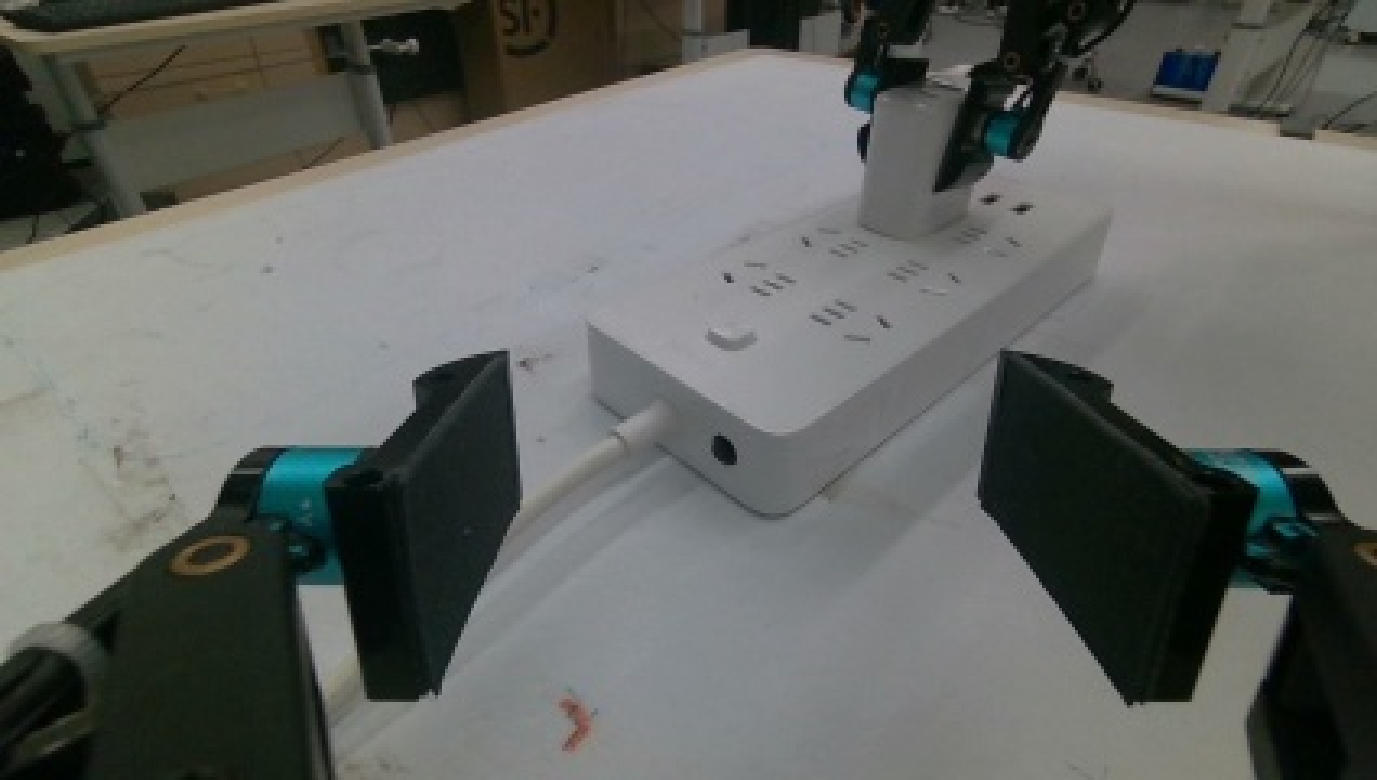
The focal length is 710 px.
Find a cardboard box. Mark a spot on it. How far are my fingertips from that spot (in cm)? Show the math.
Where the fingertips would meet: at (749, 436), depth ≈ 11.4 cm
Cardboard box: at (556, 50), depth ≈ 249.8 cm
Ahead = object depth - fingertip depth = 249.8 - 11.4 = 238.4 cm
Right of the fingertips ≈ -48.0 cm
Down from the fingertips ≈ -121.6 cm
Distance = √(ahead² + right² + down²) = √(238.4² + (-48.0)² + (-121.6)²) = 271.9 cm
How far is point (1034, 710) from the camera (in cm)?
14.9
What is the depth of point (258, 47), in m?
2.010
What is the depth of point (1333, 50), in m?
2.484
